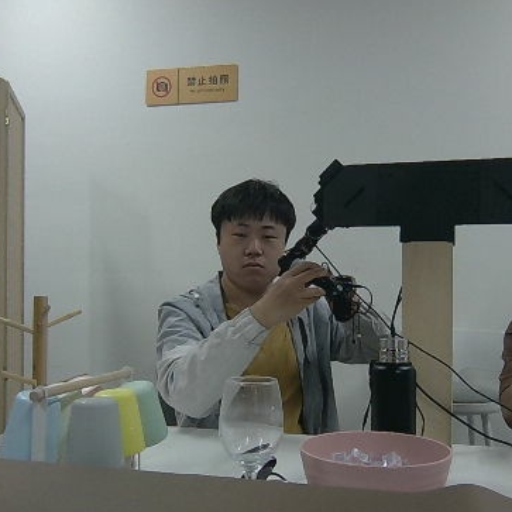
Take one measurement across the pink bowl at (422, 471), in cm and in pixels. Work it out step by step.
True span: about 18.1 cm
Edges: (300, 454), (449, 466)
Span in pixels = sqrt((449 - 300)^2 + (466 - 454)^2) = 149 px
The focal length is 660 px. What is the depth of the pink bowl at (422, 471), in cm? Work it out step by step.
Distance from the camera = focal length * true span / span in pixels = 660 * 18.1 / 149 = 80.2 cm
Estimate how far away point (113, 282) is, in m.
2.775
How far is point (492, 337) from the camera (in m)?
2.358
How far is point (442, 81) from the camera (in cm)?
250.6
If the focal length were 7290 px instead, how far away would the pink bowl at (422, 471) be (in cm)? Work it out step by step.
Distance from the camera = focal length * true span / span in pixels = 7290 * 18.1 / 149 = 885.6 cm
